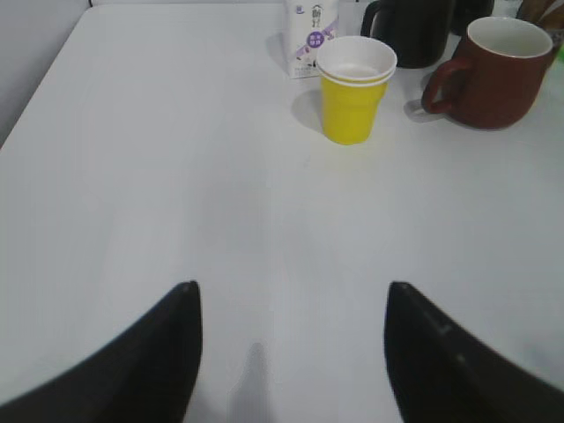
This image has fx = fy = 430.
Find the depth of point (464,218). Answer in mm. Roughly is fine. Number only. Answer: 368
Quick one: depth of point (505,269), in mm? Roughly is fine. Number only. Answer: 335
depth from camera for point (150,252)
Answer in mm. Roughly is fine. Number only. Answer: 348
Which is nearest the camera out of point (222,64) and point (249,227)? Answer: point (249,227)
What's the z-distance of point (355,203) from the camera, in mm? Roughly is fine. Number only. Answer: 381
